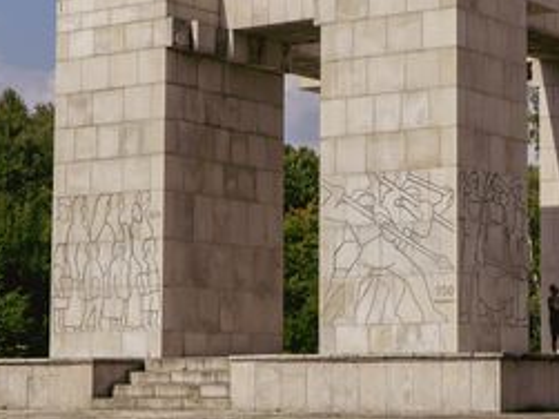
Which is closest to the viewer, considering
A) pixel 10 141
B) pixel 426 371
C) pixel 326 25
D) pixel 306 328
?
pixel 426 371

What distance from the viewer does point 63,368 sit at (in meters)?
26.8

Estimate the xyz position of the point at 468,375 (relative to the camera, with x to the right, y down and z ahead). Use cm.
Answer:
(265, 232, 2232)

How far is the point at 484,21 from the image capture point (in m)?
26.0

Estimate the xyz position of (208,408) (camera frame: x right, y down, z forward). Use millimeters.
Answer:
(-1101, 3097, 25074)

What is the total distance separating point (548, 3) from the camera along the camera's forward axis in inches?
1095

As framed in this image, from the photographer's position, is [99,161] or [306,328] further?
[306,328]

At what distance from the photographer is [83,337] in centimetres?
2948

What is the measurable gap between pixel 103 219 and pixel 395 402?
8631mm

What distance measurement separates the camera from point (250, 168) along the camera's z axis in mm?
30794

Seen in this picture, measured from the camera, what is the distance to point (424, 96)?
25.6 meters

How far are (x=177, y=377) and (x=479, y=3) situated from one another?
797 centimetres

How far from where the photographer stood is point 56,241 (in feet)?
98.4

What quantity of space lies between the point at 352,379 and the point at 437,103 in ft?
16.0

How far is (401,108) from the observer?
2584 centimetres

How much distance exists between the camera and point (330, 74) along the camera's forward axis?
26.6 m

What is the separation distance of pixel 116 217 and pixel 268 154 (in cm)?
354

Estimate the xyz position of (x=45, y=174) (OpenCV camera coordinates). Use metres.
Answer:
(-10.66, -1.58, 74.21)

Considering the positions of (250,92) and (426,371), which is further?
(250,92)

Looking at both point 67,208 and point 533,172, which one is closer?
point 67,208

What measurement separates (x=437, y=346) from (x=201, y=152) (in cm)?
681

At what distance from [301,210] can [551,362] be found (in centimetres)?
4129

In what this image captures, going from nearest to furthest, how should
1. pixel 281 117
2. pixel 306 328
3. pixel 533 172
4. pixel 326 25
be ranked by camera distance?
pixel 326 25, pixel 281 117, pixel 306 328, pixel 533 172
